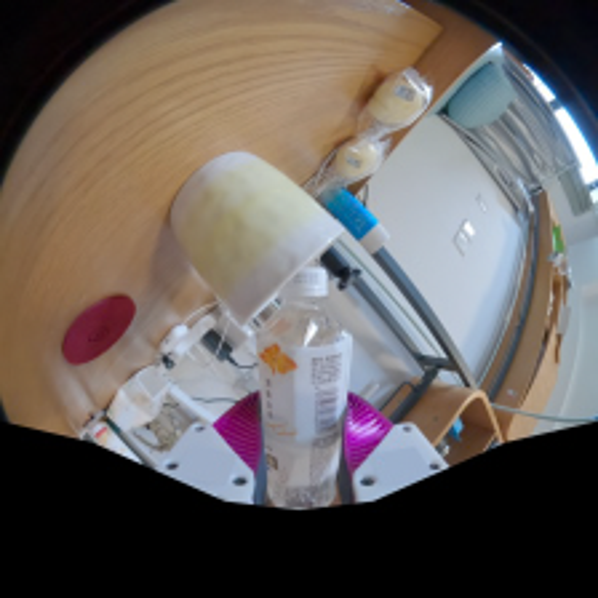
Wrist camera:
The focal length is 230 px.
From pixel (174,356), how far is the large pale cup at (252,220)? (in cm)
37.1 cm.
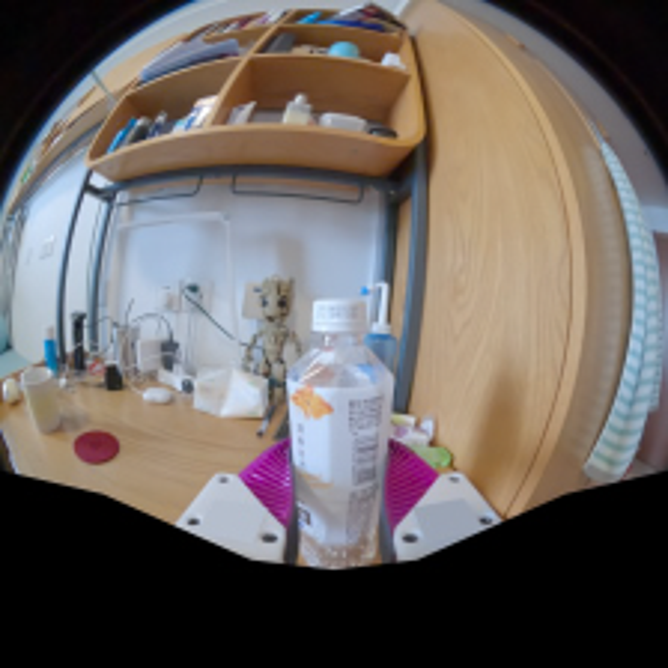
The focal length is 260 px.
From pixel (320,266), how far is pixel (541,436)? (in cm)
58.0 cm.
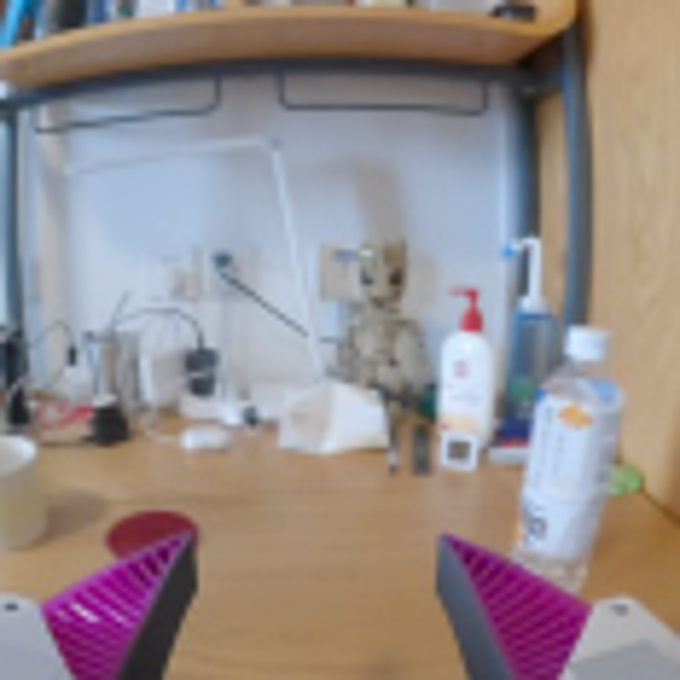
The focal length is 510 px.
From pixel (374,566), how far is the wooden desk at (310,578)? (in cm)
5.3 cm.
